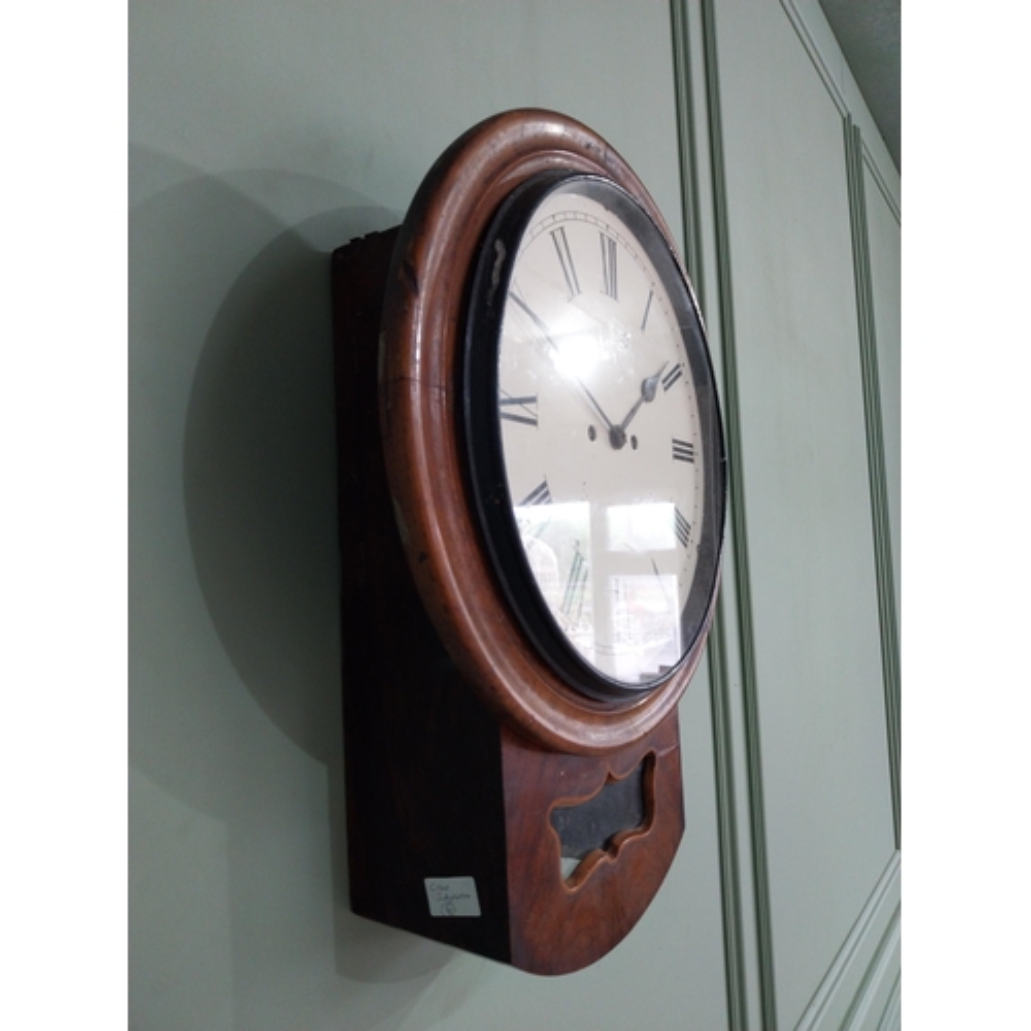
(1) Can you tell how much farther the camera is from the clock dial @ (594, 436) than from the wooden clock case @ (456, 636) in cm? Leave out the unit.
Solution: 11.6
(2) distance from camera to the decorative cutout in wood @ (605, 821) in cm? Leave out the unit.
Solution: 83.9
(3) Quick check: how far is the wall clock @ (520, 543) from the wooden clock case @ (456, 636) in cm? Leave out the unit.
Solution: 6.3
